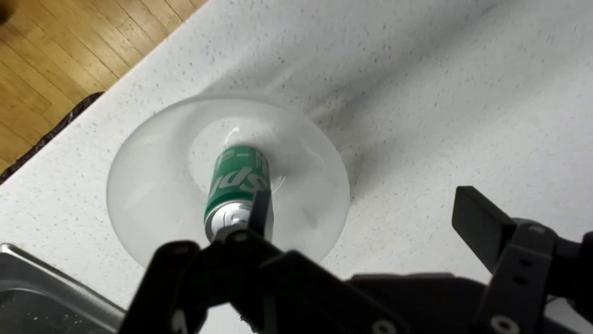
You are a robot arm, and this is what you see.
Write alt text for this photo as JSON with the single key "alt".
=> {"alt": "A robot gripper over a green drink can in a translucent bowl on a speckled white counter"}
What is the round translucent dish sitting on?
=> A speckled white countertop.
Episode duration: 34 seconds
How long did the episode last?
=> The episode lasted 34 seconds.
For this image, determine the depth of pixel (530, 59).
=> About 352 mm
Can you tell how far the bowl @ (150, 186) is from the camera?
=> About 303 mm
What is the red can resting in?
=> The can is green, not red, and it is in a translucent white bowl.
